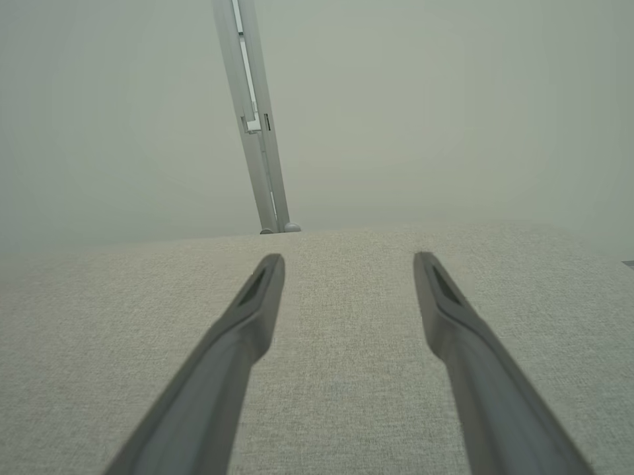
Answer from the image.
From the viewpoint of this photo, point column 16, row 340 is 32 cm away.
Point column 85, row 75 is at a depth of 69 cm.
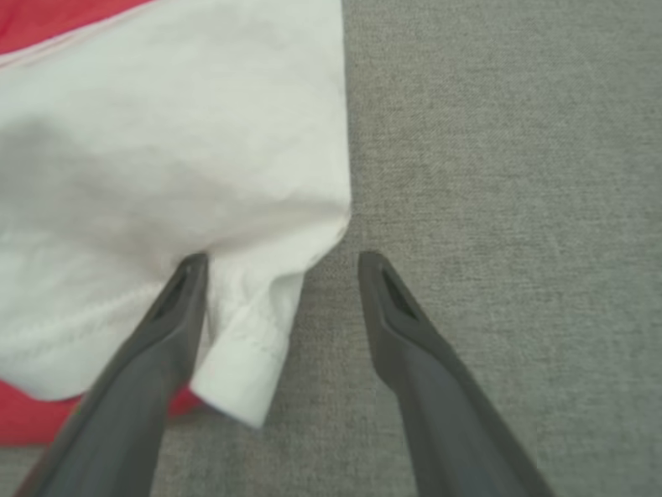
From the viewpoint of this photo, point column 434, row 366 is 8 cm away.
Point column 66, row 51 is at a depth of 8 cm.
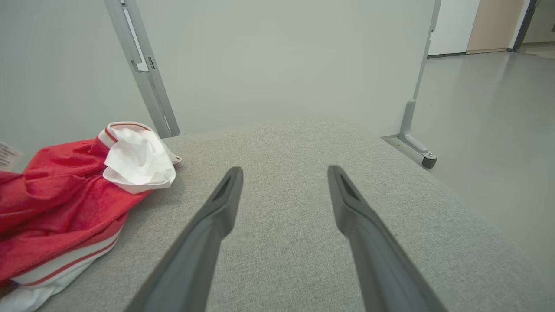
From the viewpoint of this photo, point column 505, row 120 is 128 cm away.
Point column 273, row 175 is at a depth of 31 cm.
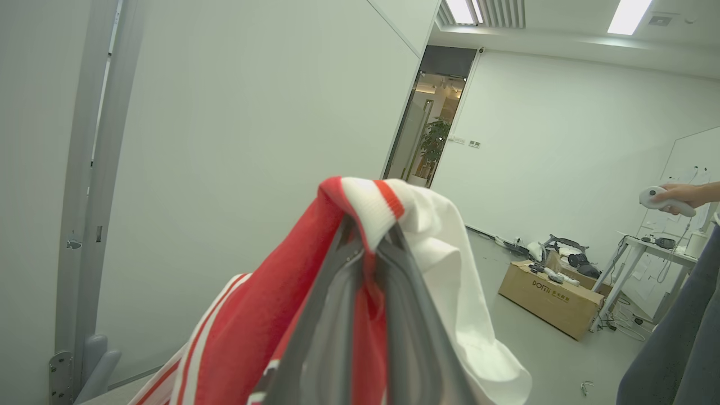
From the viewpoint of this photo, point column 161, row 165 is 57 cm away.
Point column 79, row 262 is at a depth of 50 cm.
